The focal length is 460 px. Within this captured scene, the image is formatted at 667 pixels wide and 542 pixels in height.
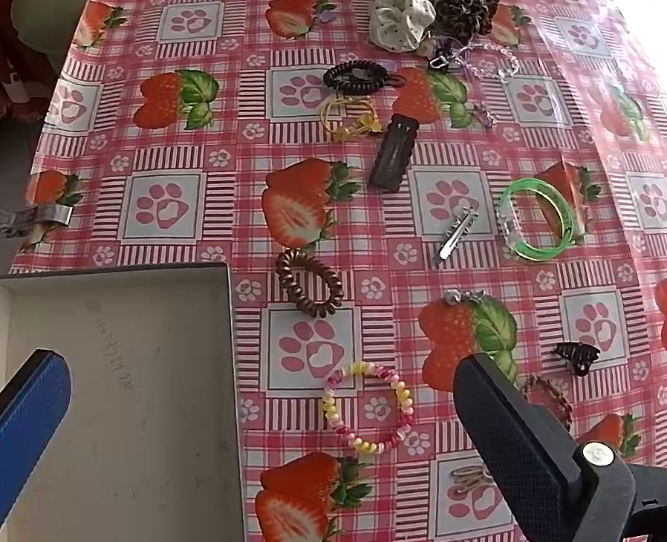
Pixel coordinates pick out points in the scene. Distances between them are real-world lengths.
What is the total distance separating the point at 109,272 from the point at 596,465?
0.33 metres

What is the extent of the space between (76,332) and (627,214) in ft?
1.73

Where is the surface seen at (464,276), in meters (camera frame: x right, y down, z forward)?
(0.109, 0.006, 0.372)

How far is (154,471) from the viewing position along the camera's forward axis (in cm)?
29.8

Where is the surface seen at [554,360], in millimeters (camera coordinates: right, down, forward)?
(189, 78, 353)

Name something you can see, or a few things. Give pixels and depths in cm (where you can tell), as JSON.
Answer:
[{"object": "black clip", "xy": [394, 161], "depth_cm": 39.6}, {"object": "green bangle", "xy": [537, 220]}, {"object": "metal clip", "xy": [455, 233], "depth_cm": 37.3}, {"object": "coil tie", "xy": [310, 281]}, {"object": "glossy oilcloth", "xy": [463, 532], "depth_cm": 30.6}, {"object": "bead bracelet", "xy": [368, 410]}]

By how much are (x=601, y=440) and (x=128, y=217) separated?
459 mm

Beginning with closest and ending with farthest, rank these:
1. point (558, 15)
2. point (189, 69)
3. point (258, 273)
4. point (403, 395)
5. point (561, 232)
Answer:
point (403, 395) < point (258, 273) < point (561, 232) < point (189, 69) < point (558, 15)

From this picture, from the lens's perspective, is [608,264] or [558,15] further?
[558,15]

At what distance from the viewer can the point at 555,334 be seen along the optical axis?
14.18 inches

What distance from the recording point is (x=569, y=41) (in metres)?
0.48

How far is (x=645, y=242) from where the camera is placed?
1.295 ft

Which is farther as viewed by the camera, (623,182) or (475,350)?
(623,182)

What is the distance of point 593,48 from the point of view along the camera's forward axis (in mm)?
484

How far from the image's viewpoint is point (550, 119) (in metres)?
0.43

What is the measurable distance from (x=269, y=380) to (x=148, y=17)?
43.4cm

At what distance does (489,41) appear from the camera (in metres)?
0.47

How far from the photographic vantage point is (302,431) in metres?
0.32
